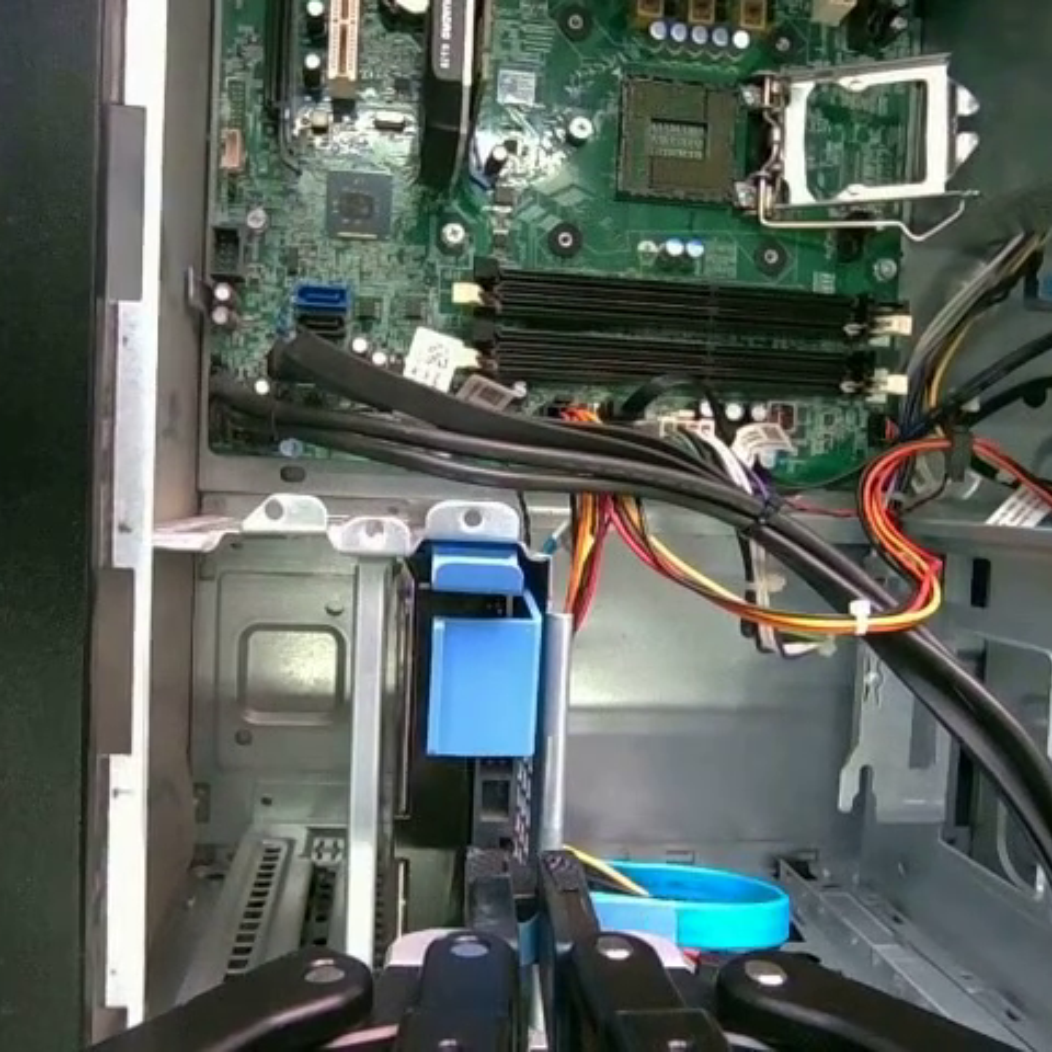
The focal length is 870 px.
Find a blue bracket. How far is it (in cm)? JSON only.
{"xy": [485, 658], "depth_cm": 16.2}
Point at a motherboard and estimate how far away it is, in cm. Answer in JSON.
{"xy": [489, 196], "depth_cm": 29.7}
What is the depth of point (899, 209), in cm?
30.4
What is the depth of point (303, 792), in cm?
31.3
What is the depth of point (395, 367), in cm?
29.6
